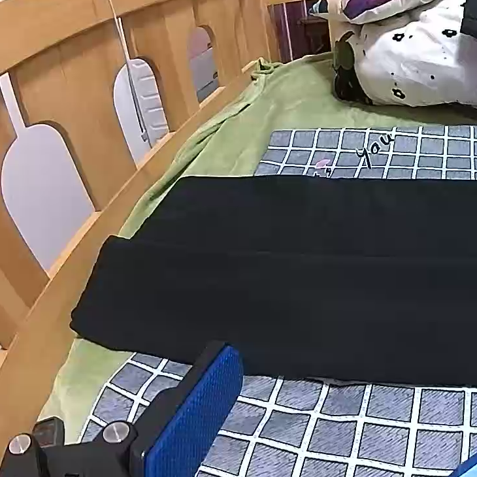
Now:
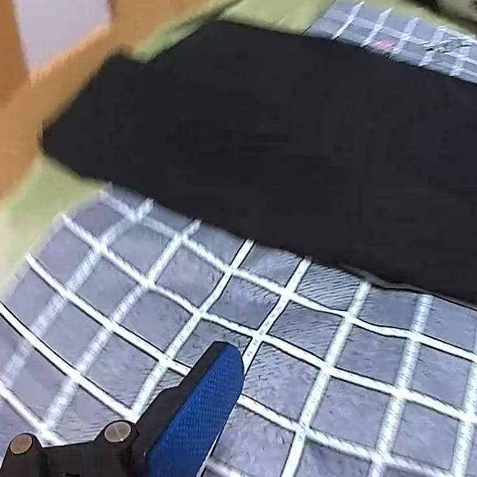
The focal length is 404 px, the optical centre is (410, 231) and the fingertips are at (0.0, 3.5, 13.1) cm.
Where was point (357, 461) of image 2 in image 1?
out of view
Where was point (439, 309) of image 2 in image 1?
[379, 394]
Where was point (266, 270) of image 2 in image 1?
[254, 392]
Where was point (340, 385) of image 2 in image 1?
[312, 463]
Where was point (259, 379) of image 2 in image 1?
[257, 467]
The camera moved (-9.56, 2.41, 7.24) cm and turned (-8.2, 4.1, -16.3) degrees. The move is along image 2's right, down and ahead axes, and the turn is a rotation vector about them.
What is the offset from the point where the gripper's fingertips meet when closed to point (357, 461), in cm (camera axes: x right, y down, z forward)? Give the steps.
In image 1: out of view, so can't triangulate
Depth by eye: about 17.4 cm
Right of the camera: about -2.6 cm
Down from the camera: about 11.3 cm
From the fingertips = (right, down, depth) - fingertips = (-2.6, 11.3, 17.4) - (0.0, 3.5, 13.1) = (-2.6, 7.8, 4.3) cm
Would the fingertips close on that exact spot? no
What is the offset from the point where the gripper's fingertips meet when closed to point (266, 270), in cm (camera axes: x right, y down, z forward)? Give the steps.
In image 1: (254, 392)
Lens distortion: too large to triangulate
Depth by eye: about 24.4 cm
Right of the camera: about -9.1 cm
Down from the camera: about 2.5 cm
From the fingertips = (right, down, depth) - fingertips = (-9.1, 2.5, 24.4) - (0.0, 3.5, 13.1) = (-9.1, -1.0, 11.3) cm
Would the fingertips close on that exact spot? no
